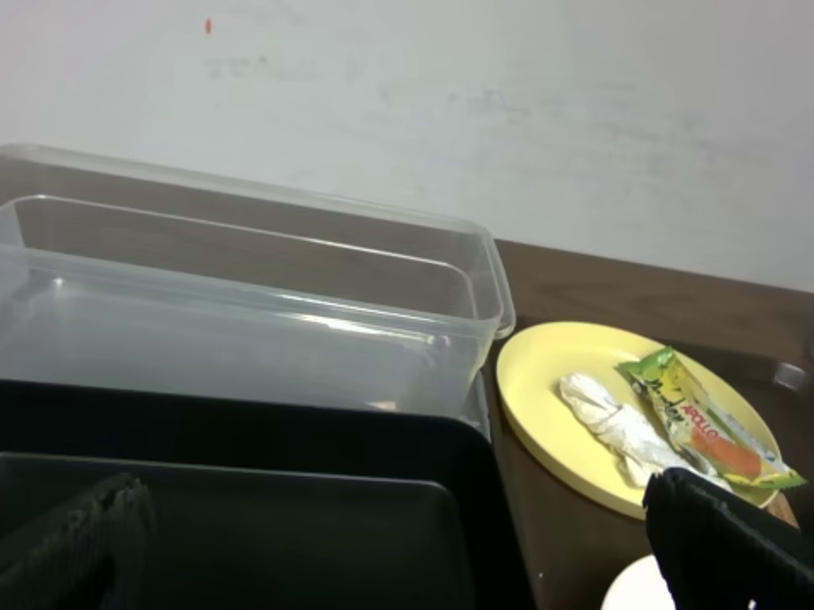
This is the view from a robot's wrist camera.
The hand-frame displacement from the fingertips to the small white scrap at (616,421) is 5.4 in right, 5.6 in down and 8.0 in forward.
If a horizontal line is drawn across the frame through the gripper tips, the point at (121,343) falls above it.
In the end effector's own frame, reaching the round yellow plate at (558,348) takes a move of 4.9 in right, 5.6 in down and 11.6 in forward.
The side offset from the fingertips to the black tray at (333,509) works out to 1.2 in left.
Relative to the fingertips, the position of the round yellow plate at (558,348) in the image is higher.
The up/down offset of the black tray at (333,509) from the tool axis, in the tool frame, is 5.7 in down.
